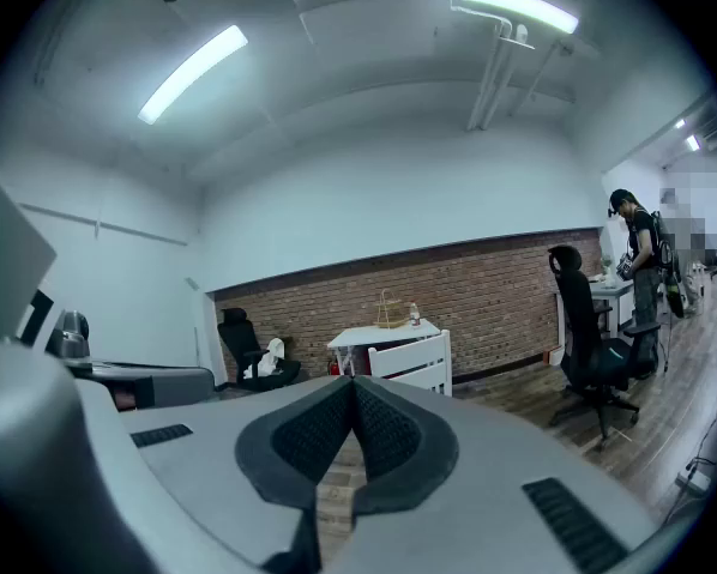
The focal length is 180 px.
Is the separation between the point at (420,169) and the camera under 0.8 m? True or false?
False
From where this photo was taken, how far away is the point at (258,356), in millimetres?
About 1408 mm
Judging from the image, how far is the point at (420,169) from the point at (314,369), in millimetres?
About 2429 mm
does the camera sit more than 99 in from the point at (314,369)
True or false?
False
